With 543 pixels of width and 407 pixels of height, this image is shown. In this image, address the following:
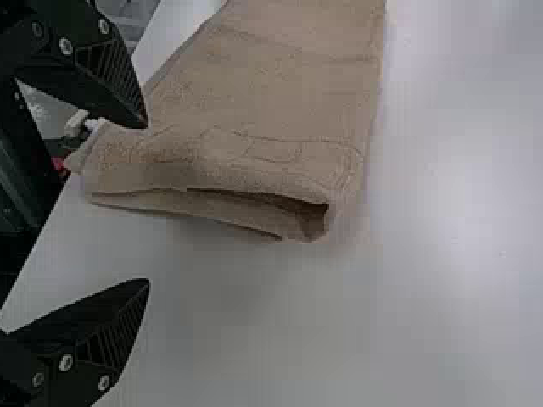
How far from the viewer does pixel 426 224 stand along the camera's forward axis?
0.25 metres

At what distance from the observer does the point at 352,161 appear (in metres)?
0.22

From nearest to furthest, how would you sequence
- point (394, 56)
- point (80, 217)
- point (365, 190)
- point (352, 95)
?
point (80, 217), point (365, 190), point (352, 95), point (394, 56)

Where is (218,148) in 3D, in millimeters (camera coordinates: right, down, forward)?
(-32, -33, 224)

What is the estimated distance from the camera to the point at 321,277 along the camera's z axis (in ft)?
0.71

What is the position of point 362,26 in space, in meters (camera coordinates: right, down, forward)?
(0.099, -0.193, 0.393)

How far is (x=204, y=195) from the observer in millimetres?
226

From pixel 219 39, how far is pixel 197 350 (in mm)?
270

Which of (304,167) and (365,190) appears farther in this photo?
(365,190)

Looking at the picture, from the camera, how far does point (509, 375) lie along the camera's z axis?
192mm

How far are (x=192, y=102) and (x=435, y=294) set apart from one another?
0.21m

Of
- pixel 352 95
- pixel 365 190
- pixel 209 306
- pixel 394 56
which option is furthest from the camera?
pixel 394 56

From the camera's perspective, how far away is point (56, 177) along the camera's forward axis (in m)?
0.64

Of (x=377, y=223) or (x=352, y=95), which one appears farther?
(x=352, y=95)

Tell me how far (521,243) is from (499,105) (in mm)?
175

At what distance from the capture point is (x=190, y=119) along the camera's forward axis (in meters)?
0.26

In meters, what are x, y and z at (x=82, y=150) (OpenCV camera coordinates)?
(-0.124, -0.035, 0.246)

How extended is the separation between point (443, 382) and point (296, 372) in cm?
7.8

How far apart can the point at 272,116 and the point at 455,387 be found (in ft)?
0.67

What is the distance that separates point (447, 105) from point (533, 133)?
0.09 meters

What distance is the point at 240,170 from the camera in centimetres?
19.9

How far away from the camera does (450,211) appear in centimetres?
26.3
